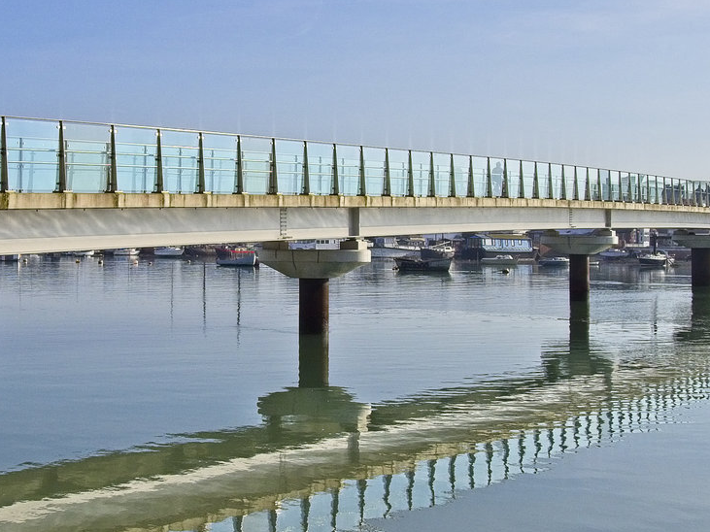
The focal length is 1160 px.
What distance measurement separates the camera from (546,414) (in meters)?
27.2

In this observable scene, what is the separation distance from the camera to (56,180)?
2467cm

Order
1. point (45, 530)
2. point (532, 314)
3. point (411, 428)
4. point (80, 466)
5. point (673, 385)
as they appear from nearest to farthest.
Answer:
point (45, 530) < point (80, 466) < point (411, 428) < point (673, 385) < point (532, 314)

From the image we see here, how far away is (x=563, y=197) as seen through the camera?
170 feet

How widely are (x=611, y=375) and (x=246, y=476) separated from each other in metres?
18.6

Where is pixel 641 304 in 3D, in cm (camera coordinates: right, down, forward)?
(1767, 244, 7455)

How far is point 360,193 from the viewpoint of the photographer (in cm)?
3746

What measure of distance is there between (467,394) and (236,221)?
7.73m

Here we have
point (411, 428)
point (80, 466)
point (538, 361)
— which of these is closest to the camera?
point (80, 466)

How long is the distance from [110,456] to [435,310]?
148ft

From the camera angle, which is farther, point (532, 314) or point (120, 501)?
point (532, 314)

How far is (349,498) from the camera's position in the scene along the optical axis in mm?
18187

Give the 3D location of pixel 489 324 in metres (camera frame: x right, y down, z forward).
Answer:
(6.19, 2.77, 55.07)

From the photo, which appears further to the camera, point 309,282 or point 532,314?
point 532,314

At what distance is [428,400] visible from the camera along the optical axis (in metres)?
29.4

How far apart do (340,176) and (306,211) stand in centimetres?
173

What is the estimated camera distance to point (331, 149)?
35841 millimetres

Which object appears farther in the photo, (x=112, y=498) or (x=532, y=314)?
(x=532, y=314)

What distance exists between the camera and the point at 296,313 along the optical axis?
61.3 meters

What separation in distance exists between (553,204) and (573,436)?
88.0ft

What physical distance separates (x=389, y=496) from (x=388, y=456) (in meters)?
3.33

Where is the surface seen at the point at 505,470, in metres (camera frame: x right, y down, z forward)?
(2.59, 3.55, 20.36)

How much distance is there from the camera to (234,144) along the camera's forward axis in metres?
31.0
